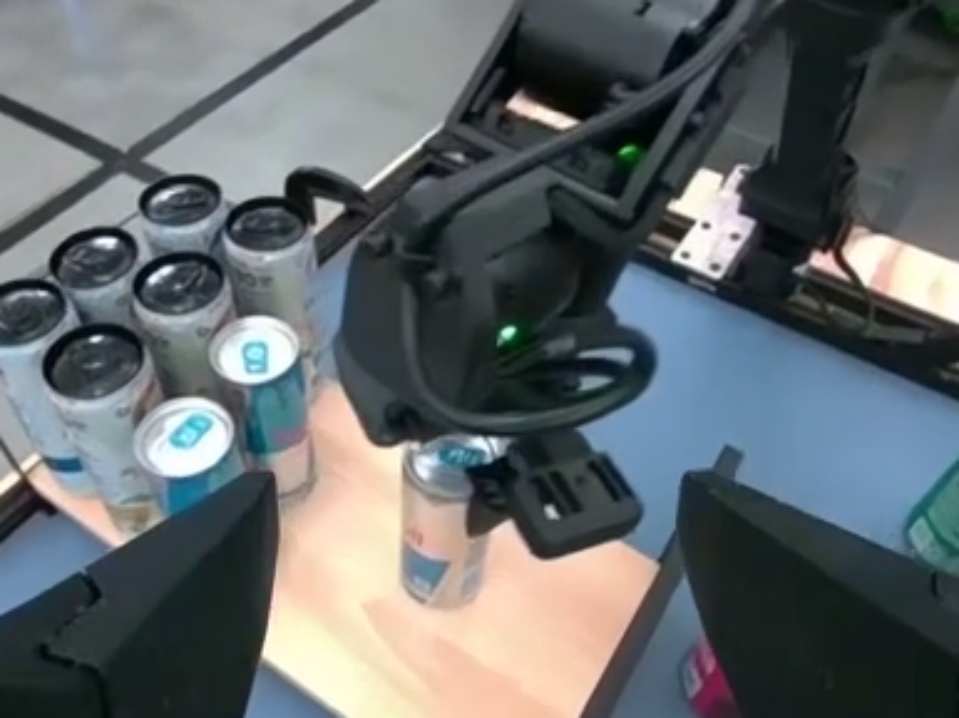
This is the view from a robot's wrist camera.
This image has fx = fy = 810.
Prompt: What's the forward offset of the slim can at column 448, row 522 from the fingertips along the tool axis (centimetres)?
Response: about 27.7 centimetres

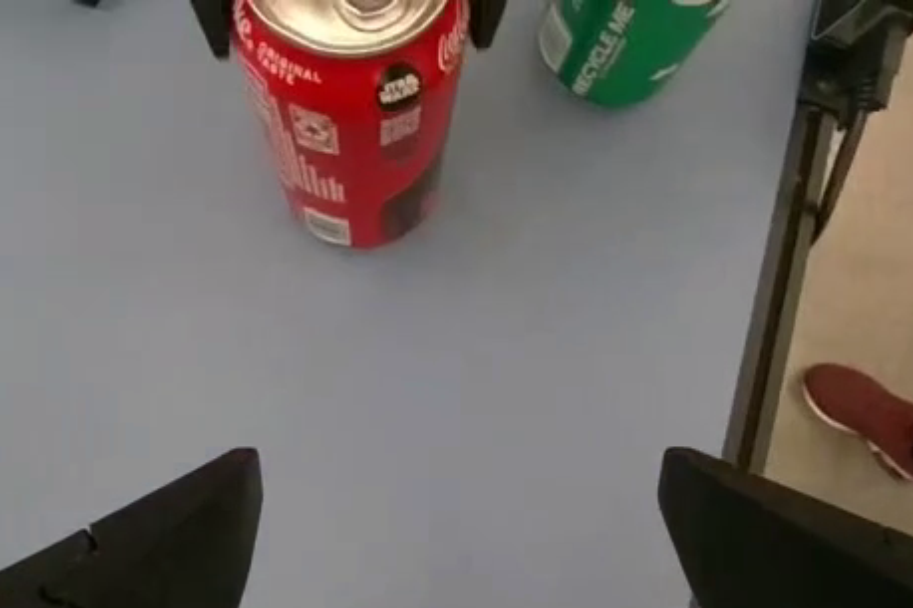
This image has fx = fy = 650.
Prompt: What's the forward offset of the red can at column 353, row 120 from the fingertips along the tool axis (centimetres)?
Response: about 8.5 centimetres

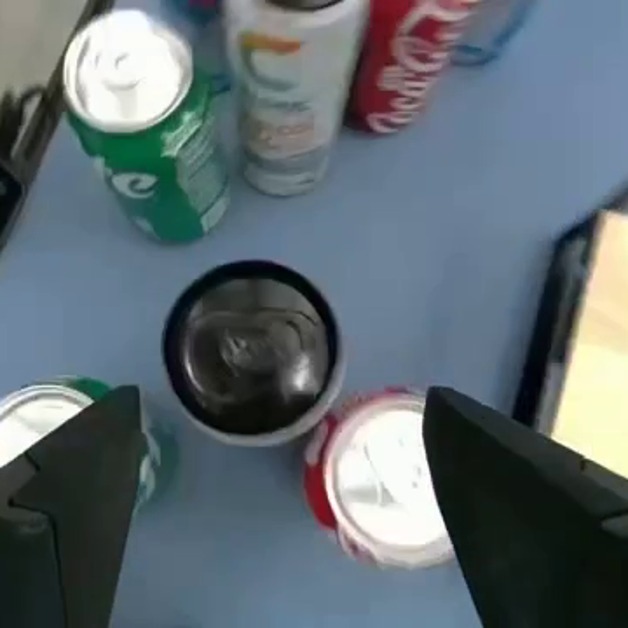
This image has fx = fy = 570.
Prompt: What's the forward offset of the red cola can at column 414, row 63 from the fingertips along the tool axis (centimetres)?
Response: about 21.2 centimetres

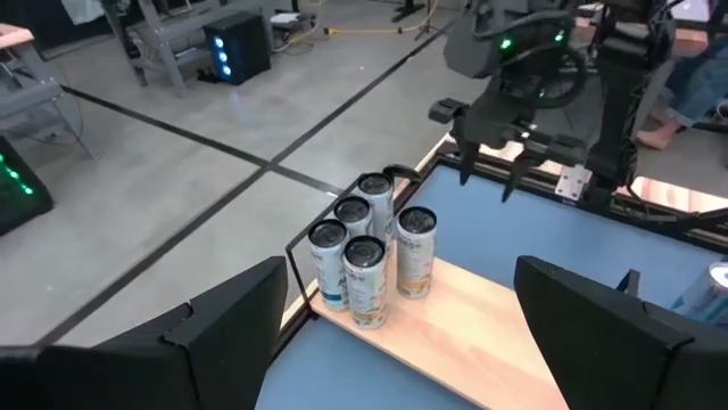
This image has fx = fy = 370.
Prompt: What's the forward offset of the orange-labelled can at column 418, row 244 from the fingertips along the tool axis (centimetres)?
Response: about 37.9 centimetres

